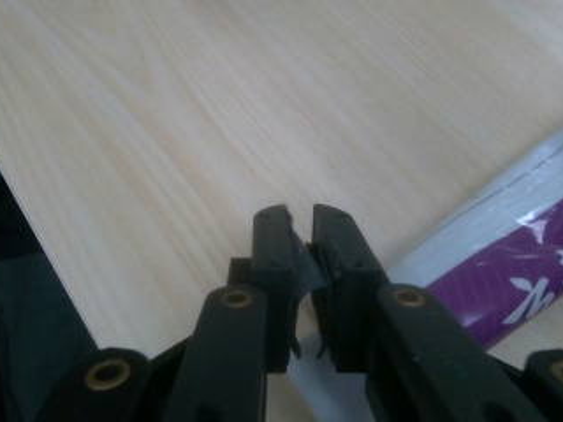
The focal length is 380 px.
- z offset the spot at pixel (366, 153) from the spot at pixel (335, 385): 0.05 meters.
- measured depth of the spot at pixel (308, 120): 0.14 meters.
- the spot at pixel (387, 95) depth (from camera): 0.15 meters.
- camera-to-spot at pixel (373, 375) distance: 0.07 meters.
- the spot at pixel (74, 101) depth: 0.14 meters.
- true distance the spot at pixel (366, 153) to the spot at pixel (373, 375): 0.08 meters.
